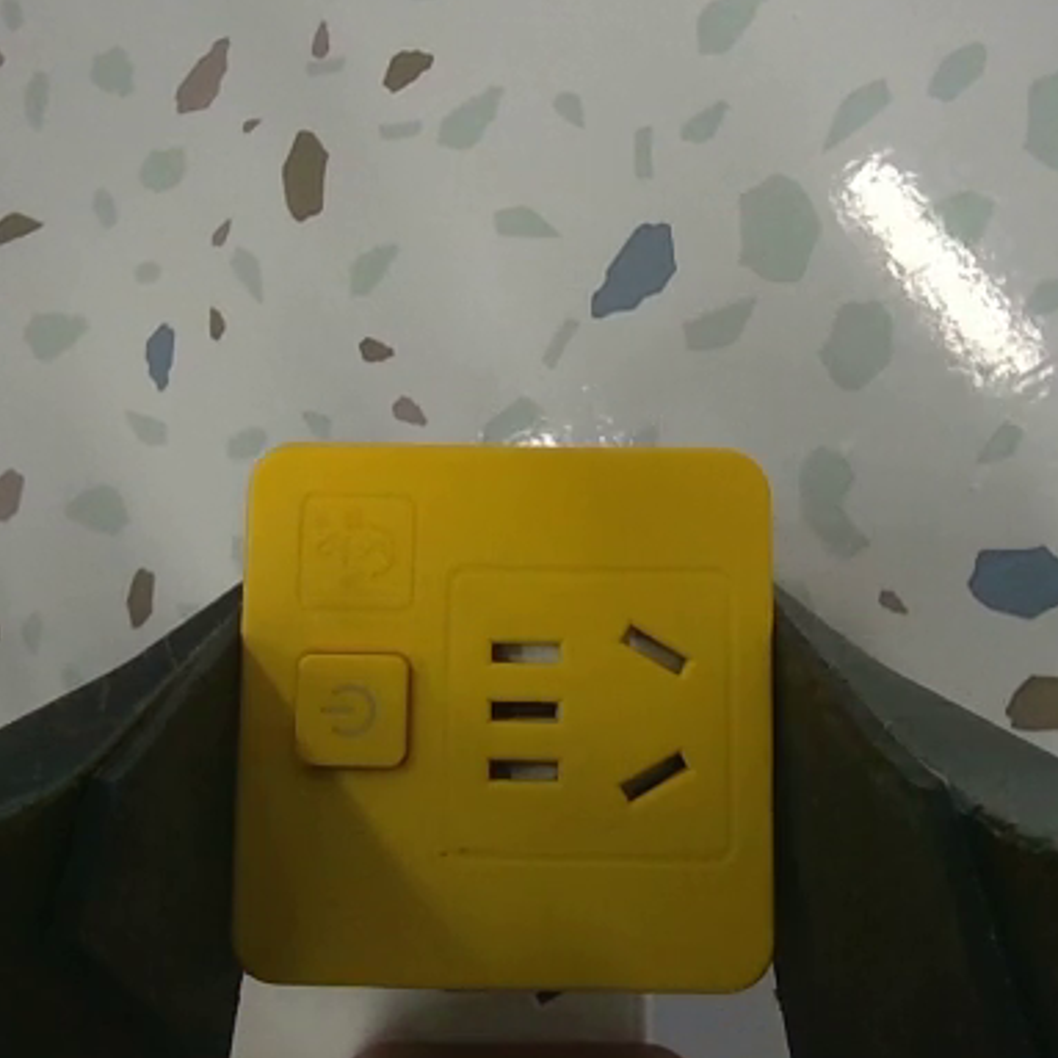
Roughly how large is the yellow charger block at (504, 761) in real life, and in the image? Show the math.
Physical size ≈ 5.8 cm
Endpoints: (502, 988), (509, 449)
Size in the image = √((509 − 502)² + (988 − 449)²) = 539 px
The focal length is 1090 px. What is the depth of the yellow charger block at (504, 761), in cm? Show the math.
Distance = focal length × physical size / size in the image = 1090 × 5.8 / 539 = 11.7 cm
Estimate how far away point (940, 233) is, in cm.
18.7
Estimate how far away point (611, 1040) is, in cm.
16.7
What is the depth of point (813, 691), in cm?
10.7
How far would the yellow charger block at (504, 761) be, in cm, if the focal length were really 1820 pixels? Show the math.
Distance = focal length × physical size / size in the image = 1820 × 5.8 / 539 = 19.6 cm
